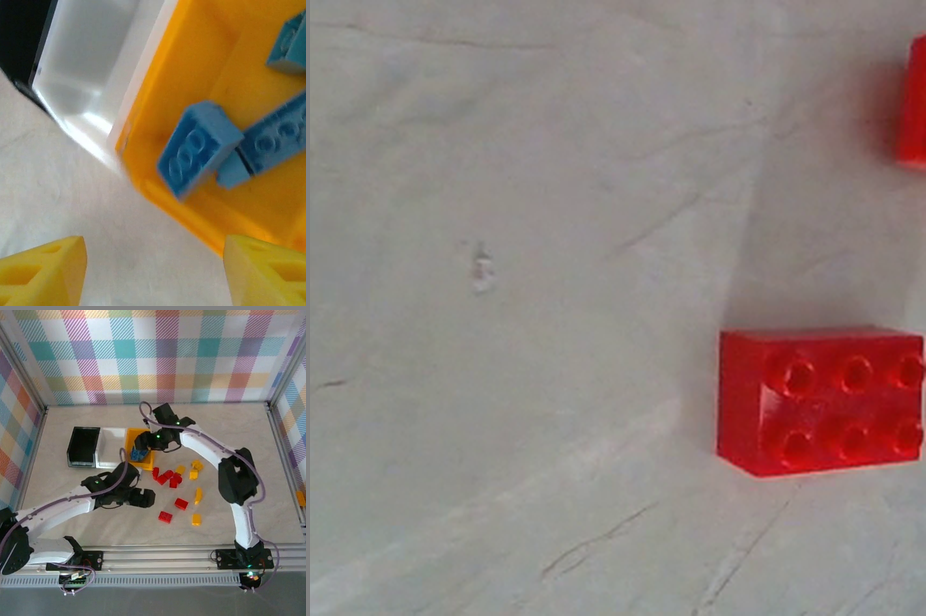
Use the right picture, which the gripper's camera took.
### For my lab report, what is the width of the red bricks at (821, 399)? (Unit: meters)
0.033 m or so.

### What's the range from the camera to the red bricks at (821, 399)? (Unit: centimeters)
Around 19.8 cm.

